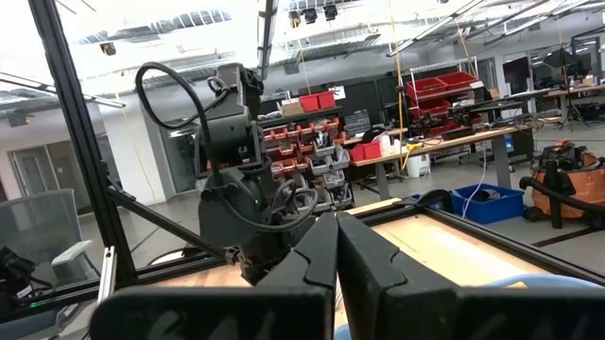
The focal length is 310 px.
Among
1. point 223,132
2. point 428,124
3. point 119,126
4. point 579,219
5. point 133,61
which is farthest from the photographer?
point 119,126

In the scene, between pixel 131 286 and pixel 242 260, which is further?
pixel 131 286

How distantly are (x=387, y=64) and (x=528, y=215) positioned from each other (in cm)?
321.0

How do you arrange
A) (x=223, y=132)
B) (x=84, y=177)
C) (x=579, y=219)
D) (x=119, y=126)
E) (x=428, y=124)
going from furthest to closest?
1. (x=119, y=126)
2. (x=428, y=124)
3. (x=579, y=219)
4. (x=84, y=177)
5. (x=223, y=132)

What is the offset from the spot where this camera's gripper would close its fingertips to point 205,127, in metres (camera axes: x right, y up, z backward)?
(-0.121, 0.067, -0.238)

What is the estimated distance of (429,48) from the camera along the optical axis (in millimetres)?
4881

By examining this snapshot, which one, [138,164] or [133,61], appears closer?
[133,61]

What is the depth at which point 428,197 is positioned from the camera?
766 millimetres

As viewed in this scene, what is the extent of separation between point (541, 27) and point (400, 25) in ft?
7.603

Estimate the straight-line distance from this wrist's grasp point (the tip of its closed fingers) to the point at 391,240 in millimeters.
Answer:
579

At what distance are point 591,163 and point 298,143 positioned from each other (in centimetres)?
209.1

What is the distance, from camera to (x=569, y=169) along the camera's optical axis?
2200 mm

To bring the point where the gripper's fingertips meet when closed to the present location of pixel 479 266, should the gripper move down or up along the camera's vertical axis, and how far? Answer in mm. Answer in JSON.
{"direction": "down", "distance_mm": 132}

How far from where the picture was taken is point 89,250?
71.23 inches

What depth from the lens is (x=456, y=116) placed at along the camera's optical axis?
313.4 centimetres

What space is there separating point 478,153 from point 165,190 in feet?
15.192

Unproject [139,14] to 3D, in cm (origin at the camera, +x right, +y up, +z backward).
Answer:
(-176.5, 168.4, -326.6)

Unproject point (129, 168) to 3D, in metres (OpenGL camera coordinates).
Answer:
(-2.676, 0.039, -4.702)

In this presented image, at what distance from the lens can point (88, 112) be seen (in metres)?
0.633

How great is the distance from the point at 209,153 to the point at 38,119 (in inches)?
209.10

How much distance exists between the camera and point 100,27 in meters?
3.271

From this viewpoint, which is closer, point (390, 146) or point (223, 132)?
point (223, 132)

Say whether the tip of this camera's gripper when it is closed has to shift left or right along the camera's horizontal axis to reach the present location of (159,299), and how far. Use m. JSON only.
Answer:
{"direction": "left", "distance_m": 0.026}

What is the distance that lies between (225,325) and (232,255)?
41.3cm

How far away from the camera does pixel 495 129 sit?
2600mm

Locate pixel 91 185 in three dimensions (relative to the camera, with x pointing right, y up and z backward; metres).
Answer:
(-0.442, -0.030, -0.633)

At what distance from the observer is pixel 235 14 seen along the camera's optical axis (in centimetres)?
345.4
